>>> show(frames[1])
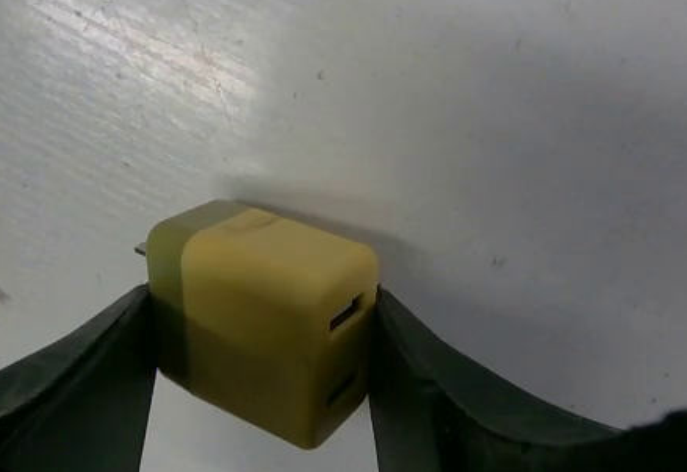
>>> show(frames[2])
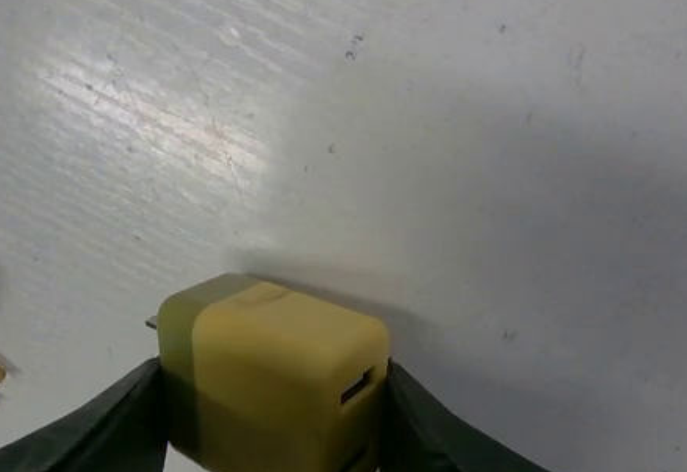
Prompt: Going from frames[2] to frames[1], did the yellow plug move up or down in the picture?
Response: up

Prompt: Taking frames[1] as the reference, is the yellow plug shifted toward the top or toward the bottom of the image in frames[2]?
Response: toward the bottom

